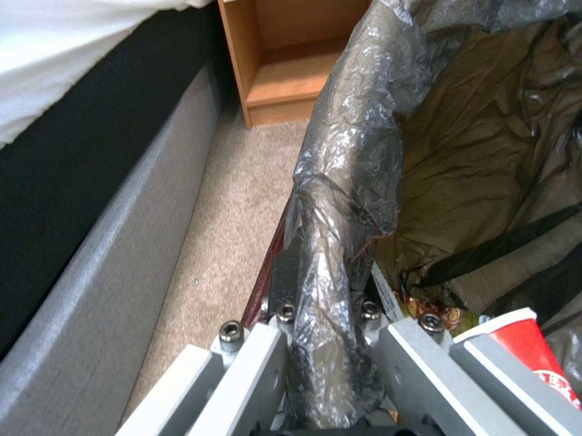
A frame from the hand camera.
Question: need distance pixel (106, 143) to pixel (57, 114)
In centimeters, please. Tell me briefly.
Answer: ~7.2 cm

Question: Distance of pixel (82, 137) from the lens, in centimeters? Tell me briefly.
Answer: 44.8 cm from the camera.

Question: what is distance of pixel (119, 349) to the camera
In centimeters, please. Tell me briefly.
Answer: It's 48.7 cm away.

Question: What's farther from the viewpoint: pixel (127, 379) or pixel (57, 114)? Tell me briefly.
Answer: Pixel (127, 379) is the more distant one.

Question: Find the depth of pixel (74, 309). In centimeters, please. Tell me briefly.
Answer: 42.0 cm or so.

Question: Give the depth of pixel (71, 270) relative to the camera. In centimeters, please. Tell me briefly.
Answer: Its depth is about 43.8 cm.

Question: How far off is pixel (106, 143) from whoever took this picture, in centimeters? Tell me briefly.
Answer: Looks like 48.0 cm.

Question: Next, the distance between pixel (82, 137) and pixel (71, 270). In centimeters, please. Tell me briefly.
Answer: That's roughly 15.4 cm.

